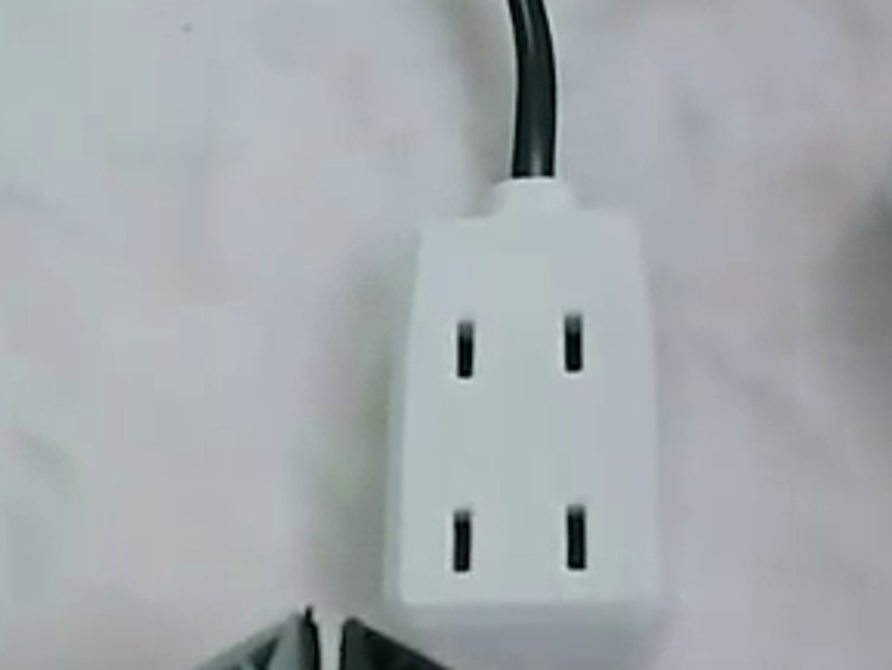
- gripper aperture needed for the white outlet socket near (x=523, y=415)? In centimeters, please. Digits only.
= 2.8
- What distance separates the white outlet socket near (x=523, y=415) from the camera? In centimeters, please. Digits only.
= 14.8
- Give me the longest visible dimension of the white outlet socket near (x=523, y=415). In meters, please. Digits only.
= 0.055
